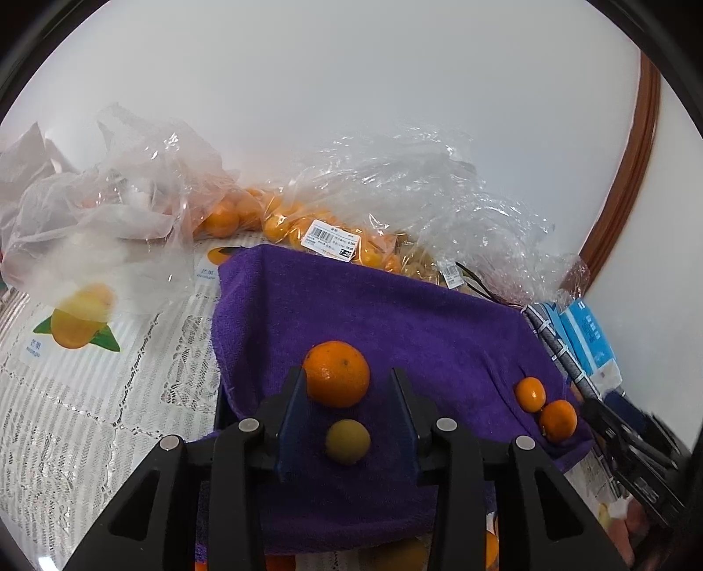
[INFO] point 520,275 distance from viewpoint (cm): 40.4
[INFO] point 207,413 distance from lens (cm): 13.2
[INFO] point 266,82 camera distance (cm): 24.9
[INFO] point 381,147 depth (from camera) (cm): 32.3
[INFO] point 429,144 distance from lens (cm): 33.1
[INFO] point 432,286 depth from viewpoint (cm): 26.9
